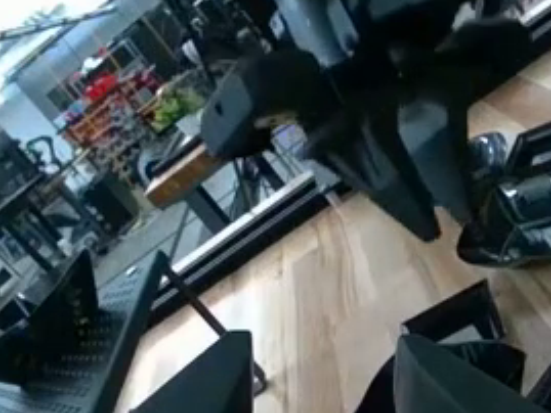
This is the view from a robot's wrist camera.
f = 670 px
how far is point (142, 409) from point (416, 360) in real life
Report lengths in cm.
4.0
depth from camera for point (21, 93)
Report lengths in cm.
441.9
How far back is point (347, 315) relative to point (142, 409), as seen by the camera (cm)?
45.3
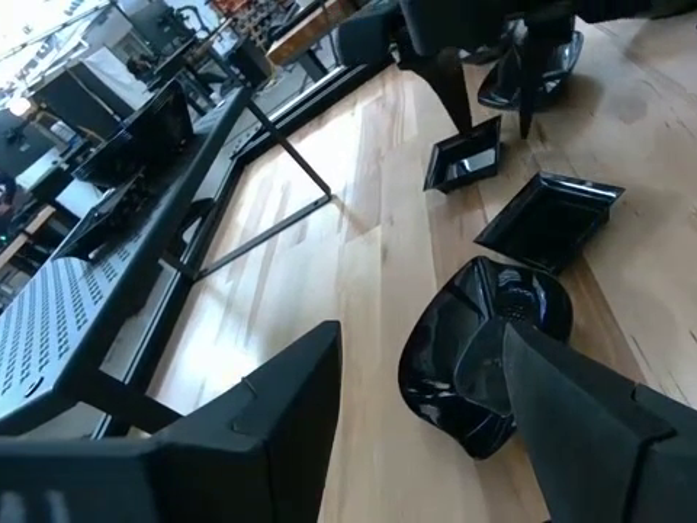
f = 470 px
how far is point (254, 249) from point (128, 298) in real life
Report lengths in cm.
31.7
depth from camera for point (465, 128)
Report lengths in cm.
34.7
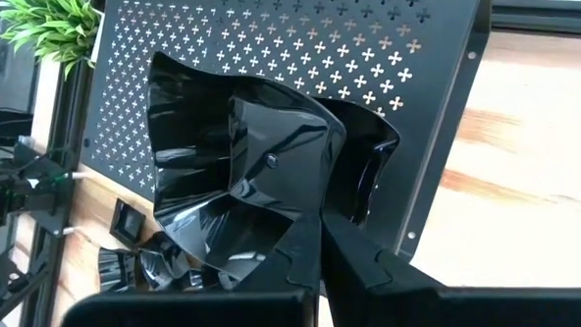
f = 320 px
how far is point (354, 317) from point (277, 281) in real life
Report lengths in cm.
2.0
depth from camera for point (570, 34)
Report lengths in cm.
24.4
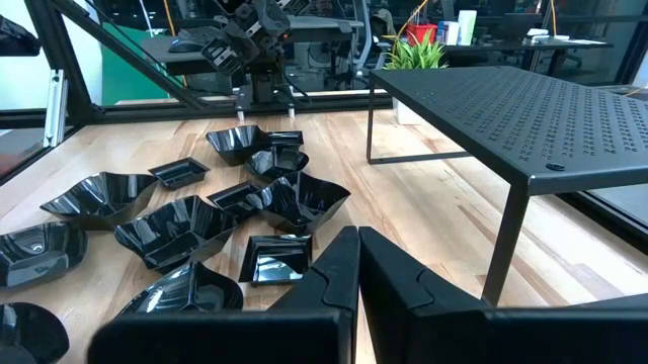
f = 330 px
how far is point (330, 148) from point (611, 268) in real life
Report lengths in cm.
38.7
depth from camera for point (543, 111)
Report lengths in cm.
28.1
